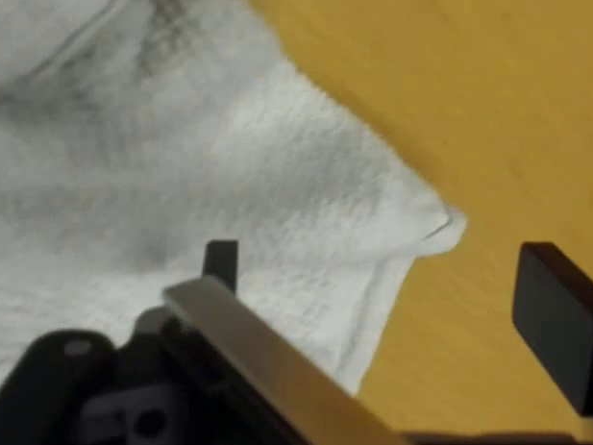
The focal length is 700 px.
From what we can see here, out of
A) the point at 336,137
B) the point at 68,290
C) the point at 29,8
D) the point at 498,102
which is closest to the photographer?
the point at 29,8

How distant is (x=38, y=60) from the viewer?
18.6 cm

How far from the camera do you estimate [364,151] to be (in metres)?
0.264

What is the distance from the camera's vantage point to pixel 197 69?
8.47 inches

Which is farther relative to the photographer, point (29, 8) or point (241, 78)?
point (241, 78)

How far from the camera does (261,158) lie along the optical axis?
241 millimetres

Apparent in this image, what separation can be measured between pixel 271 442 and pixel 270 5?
17.1 centimetres

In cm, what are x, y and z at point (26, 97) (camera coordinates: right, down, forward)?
(-7.4, -3.4, 18.7)

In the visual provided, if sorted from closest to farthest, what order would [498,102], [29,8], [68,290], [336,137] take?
[29,8], [68,290], [336,137], [498,102]

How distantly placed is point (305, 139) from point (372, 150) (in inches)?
1.21

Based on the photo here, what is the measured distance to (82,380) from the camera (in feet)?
0.333

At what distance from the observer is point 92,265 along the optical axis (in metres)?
0.213

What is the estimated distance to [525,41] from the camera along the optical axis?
323 millimetres

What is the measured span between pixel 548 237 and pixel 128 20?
0.261 m

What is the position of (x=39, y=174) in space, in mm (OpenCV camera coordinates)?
(-73, -14, 196)

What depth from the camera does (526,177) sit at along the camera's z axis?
0.350 m

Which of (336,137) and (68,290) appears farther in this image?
(336,137)

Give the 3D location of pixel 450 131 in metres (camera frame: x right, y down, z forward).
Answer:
(0.065, -0.039, 0.304)

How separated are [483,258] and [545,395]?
0.394ft

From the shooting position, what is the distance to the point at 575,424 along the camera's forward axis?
449 mm

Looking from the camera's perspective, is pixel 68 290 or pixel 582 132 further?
pixel 582 132

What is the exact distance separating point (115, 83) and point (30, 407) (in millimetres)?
127

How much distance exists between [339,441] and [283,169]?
0.167 metres
